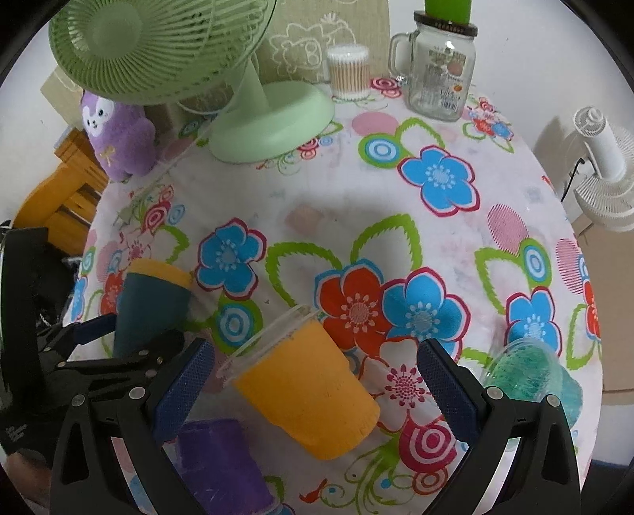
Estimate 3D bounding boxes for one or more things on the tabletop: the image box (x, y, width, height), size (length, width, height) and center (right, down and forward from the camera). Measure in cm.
- cotton swab container: [218, 306, 162, 154]; [10.0, 9.2, 6.9]; [-2.0, 8.2, 13.1] cm

